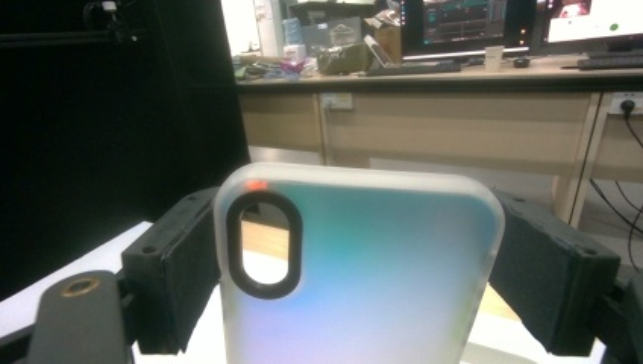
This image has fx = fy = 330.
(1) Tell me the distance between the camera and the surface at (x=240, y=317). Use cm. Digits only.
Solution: 8.8
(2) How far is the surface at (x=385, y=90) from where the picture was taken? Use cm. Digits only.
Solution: 147.7
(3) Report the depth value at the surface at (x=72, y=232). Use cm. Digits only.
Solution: 117.2
